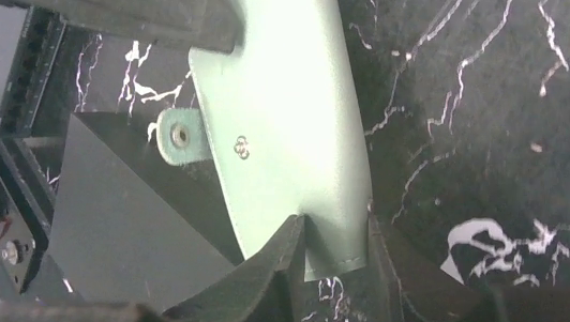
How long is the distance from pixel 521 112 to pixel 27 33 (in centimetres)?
29.5

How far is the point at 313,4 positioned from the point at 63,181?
0.206 metres

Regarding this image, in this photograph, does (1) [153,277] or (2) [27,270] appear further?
(2) [27,270]

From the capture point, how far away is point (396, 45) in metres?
0.165

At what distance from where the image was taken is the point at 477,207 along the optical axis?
151 millimetres

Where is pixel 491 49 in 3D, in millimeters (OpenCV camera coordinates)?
(67, -36, 143)

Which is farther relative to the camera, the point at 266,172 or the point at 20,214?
the point at 20,214

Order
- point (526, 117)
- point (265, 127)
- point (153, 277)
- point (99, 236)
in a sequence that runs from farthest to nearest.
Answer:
point (99, 236) → point (153, 277) → point (265, 127) → point (526, 117)

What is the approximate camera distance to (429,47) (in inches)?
6.19

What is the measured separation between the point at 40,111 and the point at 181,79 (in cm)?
16.6

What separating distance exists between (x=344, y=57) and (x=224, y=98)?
51 millimetres

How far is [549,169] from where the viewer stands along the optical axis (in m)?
0.135

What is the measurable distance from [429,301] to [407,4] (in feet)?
0.383

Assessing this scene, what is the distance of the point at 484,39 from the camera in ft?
0.473

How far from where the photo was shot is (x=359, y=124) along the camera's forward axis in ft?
0.490

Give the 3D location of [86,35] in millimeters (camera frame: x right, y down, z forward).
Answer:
(-122, -78, 307)

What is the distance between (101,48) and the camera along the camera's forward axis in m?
0.296

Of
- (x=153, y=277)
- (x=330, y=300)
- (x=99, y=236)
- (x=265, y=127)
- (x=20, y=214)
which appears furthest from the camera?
(x=20, y=214)

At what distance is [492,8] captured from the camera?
0.465 ft

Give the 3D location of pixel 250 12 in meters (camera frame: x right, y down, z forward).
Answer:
(-0.011, -0.050, 0.160)

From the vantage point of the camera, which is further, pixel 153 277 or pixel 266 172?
pixel 153 277

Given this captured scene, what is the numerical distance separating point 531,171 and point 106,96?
248mm

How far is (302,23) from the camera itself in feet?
0.483
